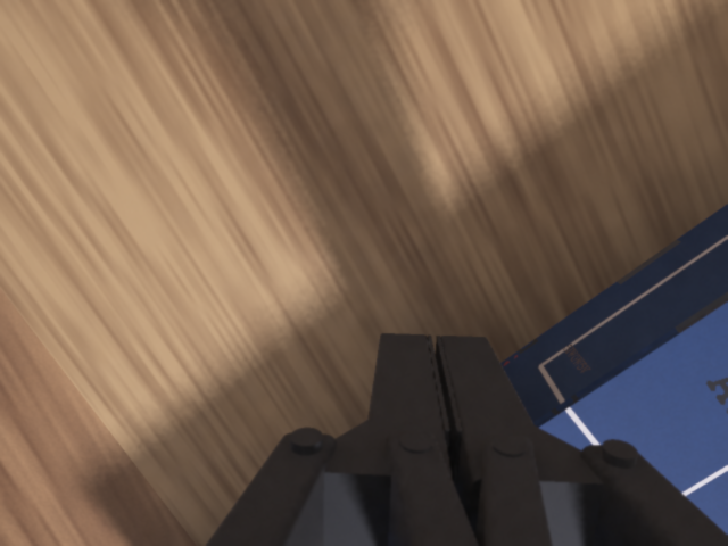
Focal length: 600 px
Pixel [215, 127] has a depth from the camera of 12 cm.
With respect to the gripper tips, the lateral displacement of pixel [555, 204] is 3 cm to the right.
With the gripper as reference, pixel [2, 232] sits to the left.
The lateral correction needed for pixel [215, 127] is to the left.
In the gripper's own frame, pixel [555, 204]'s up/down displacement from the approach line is 3 cm up.
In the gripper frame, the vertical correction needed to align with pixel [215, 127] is 5 cm up.
